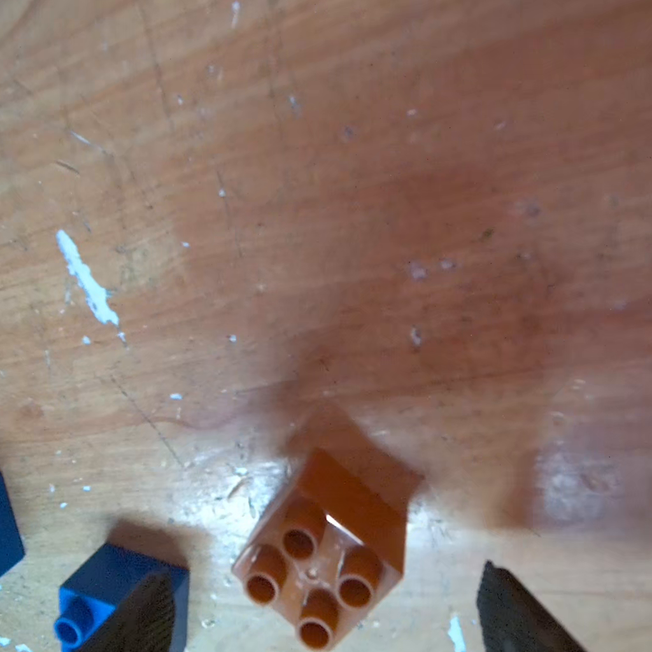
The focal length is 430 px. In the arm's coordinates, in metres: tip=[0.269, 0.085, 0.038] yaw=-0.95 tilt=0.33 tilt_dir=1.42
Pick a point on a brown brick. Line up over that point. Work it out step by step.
Brown brick: pixel (319, 552)
Where the gripper would land: (333, 579)
Gap right in the image ≈ -0.004 m
Gap up in the image ≈ 0.005 m
Image right, in the arm's axes = (cos(yaw), sin(yaw)) = (cos(-0.95), sin(-0.95)) = (0.582, -0.813)
Image up, in the arm's axes = (-sin(yaw), cos(yaw)) = (0.813, 0.582)
Move = gap right · image right + gap up · image up = -0.004 · (0.582, -0.813) + 0.005 · (0.813, 0.582) = (0.002, 0.006) m
Goal = tip + move = (0.269, 0.085) + (0.002, 0.006) = (0.271, 0.091) m
Distance to move = √(0.002² + 0.006²) = 0.006 m
Lined up before the move (within 0.02 m)? 0.006 < 0.02, so yes
